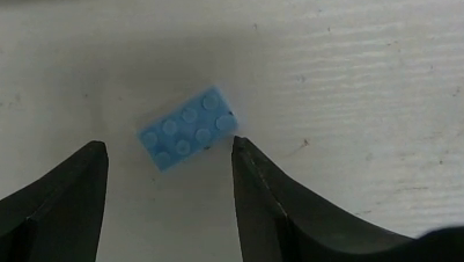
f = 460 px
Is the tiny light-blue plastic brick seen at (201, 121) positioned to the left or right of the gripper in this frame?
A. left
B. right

B

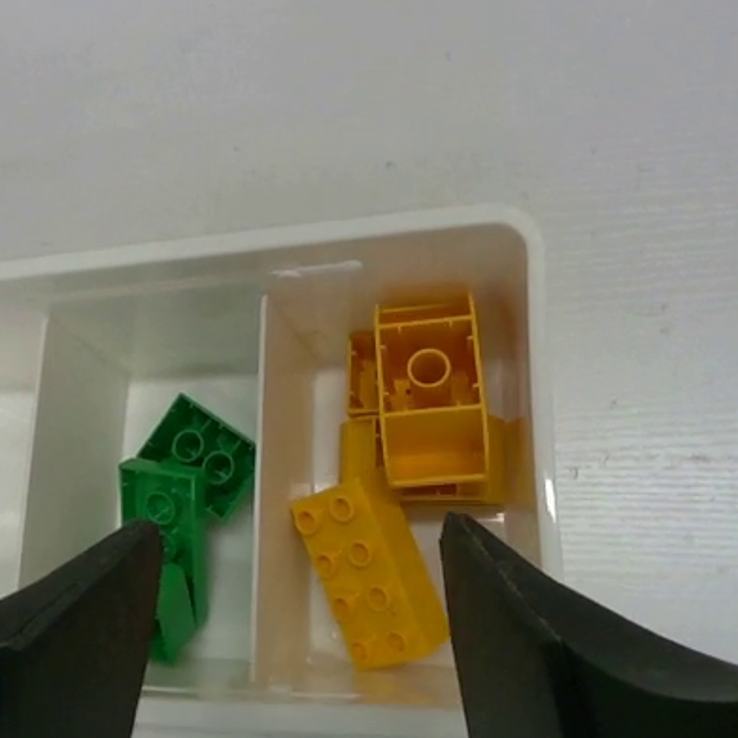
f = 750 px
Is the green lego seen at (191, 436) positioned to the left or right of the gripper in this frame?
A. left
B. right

A

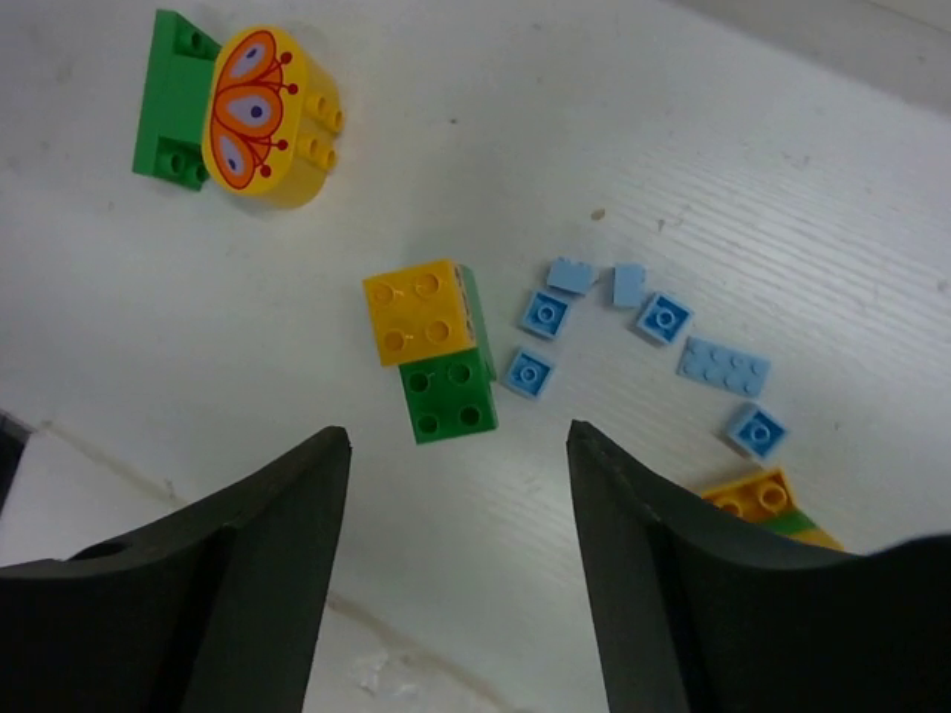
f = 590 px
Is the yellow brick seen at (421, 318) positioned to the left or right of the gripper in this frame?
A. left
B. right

A

